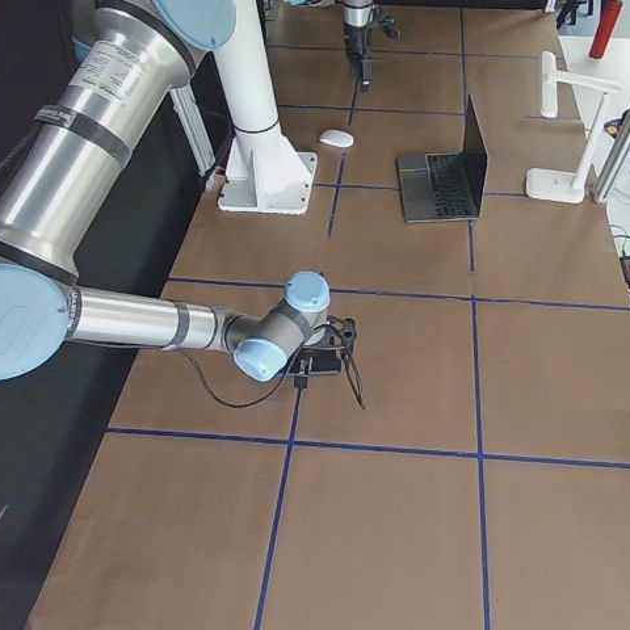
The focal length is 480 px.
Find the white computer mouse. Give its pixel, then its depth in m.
(328, 137), 1.586 m
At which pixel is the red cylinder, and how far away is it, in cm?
(604, 28), 204.3 cm
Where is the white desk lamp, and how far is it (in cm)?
(542, 184), 145.2 cm
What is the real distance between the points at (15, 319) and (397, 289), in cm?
88.7
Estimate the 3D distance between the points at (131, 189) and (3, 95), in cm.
45.7
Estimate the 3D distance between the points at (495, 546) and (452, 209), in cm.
89.3
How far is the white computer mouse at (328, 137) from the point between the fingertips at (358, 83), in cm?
23.3
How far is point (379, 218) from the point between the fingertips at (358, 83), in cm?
39.5
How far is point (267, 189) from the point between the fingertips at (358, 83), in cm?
40.6
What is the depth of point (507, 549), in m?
0.909
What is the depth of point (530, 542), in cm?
91.3
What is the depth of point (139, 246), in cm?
130.4
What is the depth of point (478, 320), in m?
1.204
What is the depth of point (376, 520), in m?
0.934
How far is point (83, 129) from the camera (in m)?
0.510
